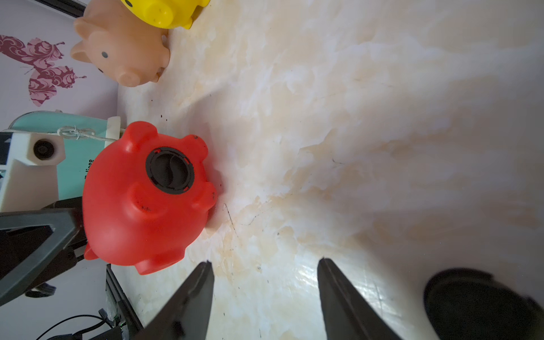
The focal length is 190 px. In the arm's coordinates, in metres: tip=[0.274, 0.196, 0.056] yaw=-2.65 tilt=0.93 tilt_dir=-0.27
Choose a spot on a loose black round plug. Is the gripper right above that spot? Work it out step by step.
Loose black round plug: at (477, 303)
Going straight down, the gripper lands at: (314, 250)
Gap right in the picture ≈ 0.074 m
Gap up in the picture ≈ -0.002 m
Picture right, in the arm's axes = (cos(yaw), sin(yaw)) = (cos(-2.65), sin(-2.65)) = (-0.882, -0.472)
Picture up, in the arm's axes = (-sin(yaw), cos(yaw)) = (0.472, -0.882)
Move = gap right * picture right + gap up * picture up = 0.074 * (-0.882, -0.472) + (-0.002) * (0.472, -0.882) = (-0.066, -0.033) m
Goal = tip + move = (0.274, 0.196) + (-0.066, -0.033) = (0.208, 0.163) m
Length of the move = sqrt((-0.066)^2 + (-0.033)^2) = 0.074 m
Lined up (within 0.02 m)? 0.074 >= 0.02, so no
